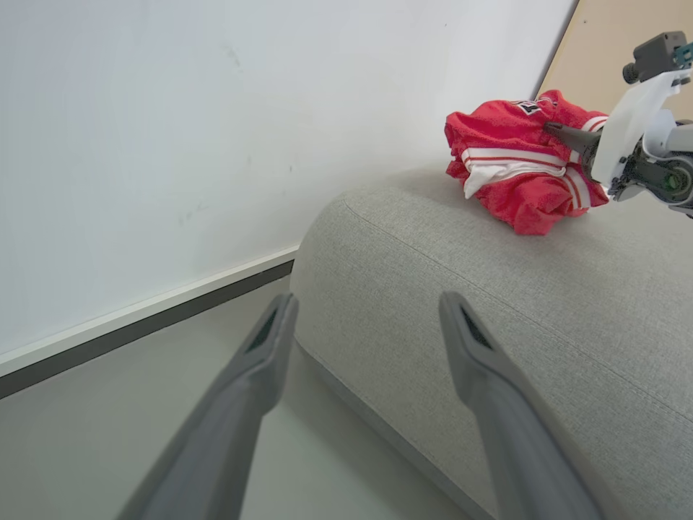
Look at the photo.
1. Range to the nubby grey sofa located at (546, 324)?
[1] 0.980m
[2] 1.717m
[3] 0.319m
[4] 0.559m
[3] 0.319m
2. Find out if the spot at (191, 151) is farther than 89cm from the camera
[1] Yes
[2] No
[2] No
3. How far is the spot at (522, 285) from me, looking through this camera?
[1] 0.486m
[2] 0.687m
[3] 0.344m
[3] 0.344m
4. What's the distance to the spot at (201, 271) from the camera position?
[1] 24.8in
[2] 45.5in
[1] 24.8in
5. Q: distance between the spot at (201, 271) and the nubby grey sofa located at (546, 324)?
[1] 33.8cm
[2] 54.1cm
[2] 54.1cm
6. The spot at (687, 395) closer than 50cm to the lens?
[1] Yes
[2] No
[1] Yes
